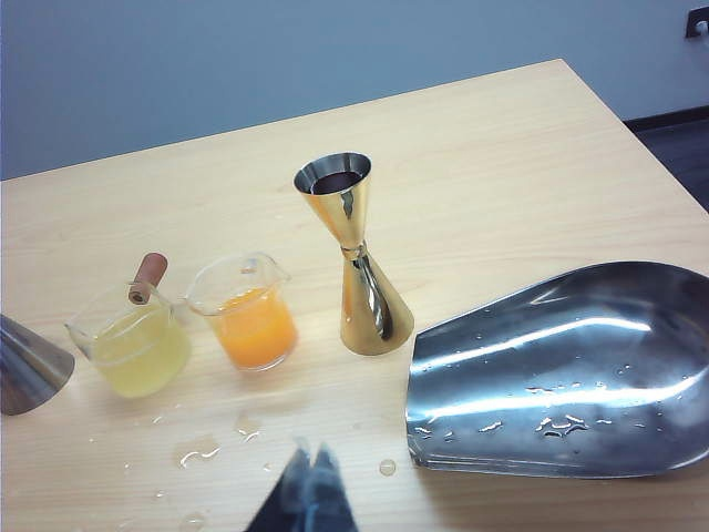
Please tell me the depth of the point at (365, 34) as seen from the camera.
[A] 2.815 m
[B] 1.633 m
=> [B] 1.633 m
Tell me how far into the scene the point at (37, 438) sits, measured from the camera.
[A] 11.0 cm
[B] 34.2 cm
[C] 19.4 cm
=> [B] 34.2 cm
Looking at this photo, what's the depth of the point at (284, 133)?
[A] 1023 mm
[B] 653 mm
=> [B] 653 mm
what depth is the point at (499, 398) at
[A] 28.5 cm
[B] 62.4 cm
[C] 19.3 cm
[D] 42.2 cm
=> [A] 28.5 cm
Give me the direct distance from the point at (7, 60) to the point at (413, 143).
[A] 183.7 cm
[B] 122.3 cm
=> [A] 183.7 cm
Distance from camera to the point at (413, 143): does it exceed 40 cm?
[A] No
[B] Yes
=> [B] Yes
